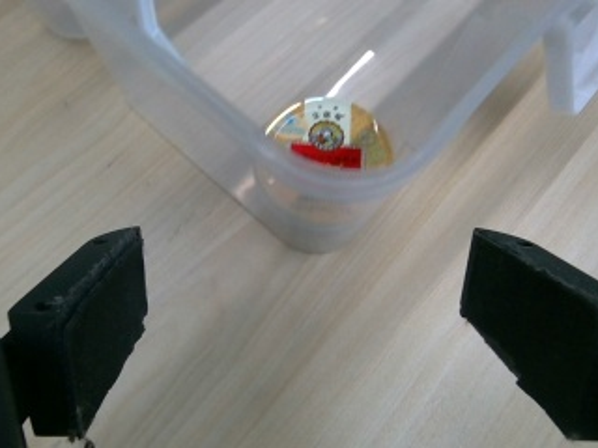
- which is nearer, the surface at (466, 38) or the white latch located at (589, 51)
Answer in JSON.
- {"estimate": "white latch located at (589, 51)"}
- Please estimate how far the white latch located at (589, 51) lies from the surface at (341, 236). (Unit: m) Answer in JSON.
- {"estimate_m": 0.145}
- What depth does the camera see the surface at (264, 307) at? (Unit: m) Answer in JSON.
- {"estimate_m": 0.208}
